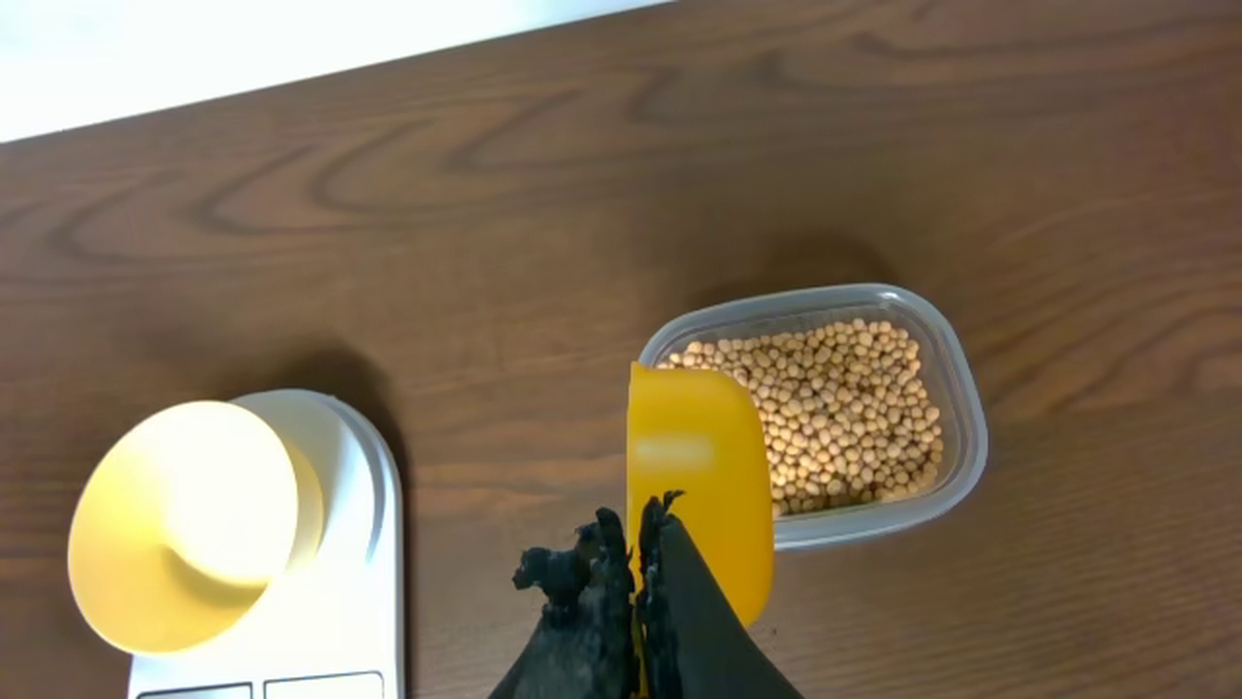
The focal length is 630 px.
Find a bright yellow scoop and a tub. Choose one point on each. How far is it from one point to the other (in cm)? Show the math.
Bright yellow scoop: at (699, 476), depth ≈ 12.0 cm
Tub: at (965, 437), depth ≈ 29.1 cm
Offset across the image ≈ 14.8 cm
Depth offset = 29.1 − 12.0 = 17.1 cm
Straight-line distance = √(offset across the image² + depth offset²) = √(14.8² + 17.1²) = 22.6 cm
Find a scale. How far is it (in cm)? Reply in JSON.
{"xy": [352, 565], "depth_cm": 33.7}
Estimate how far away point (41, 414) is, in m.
0.424
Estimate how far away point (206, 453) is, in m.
0.346
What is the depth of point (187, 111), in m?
0.491
